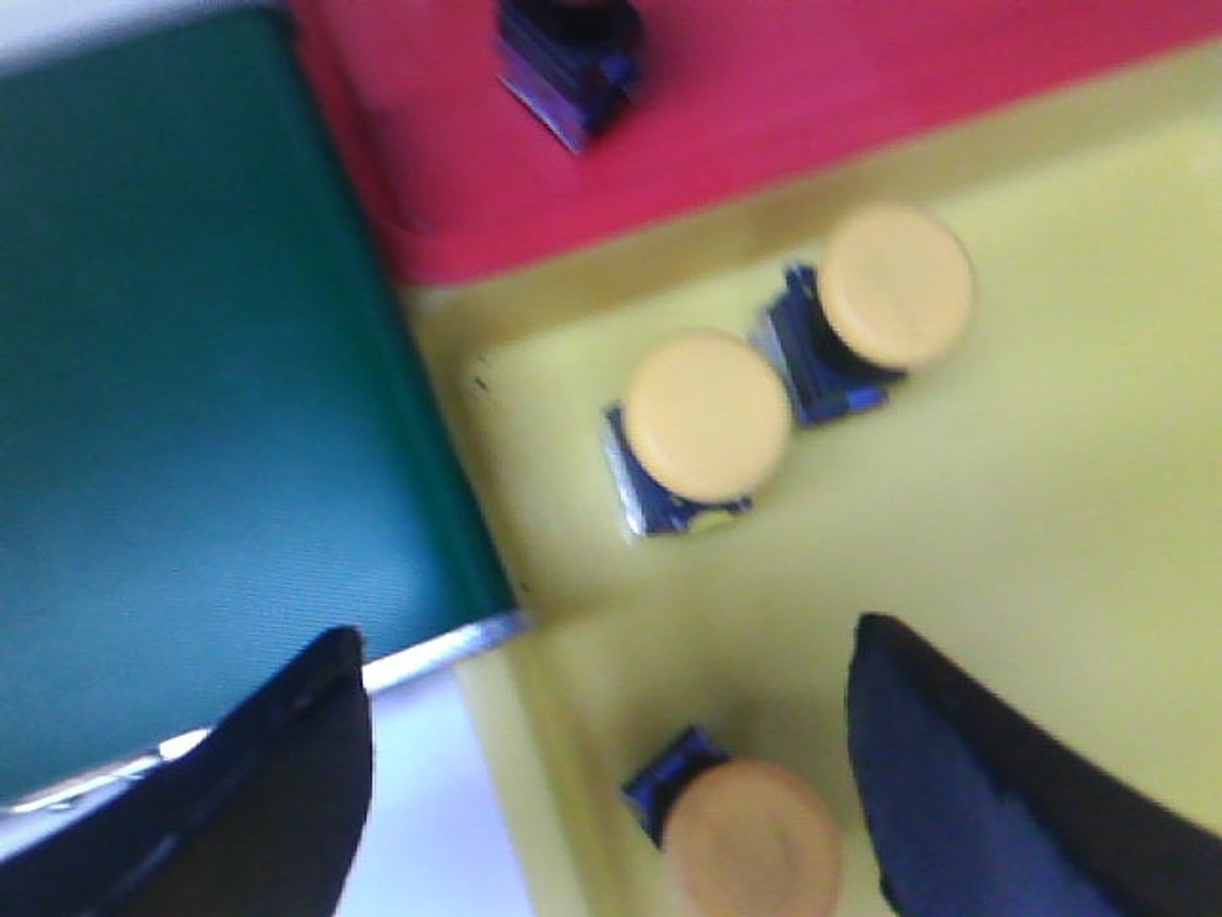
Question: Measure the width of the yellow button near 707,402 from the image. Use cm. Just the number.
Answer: 3.8

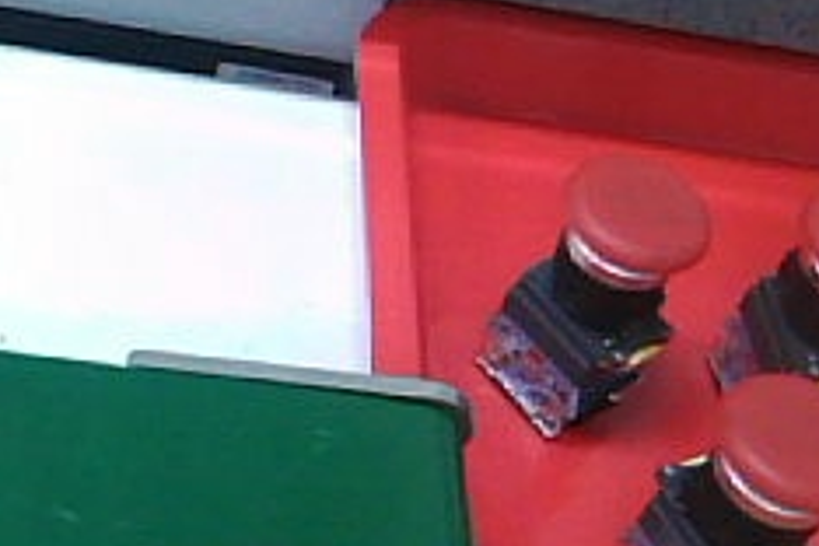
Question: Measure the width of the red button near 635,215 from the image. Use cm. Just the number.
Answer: 3.6

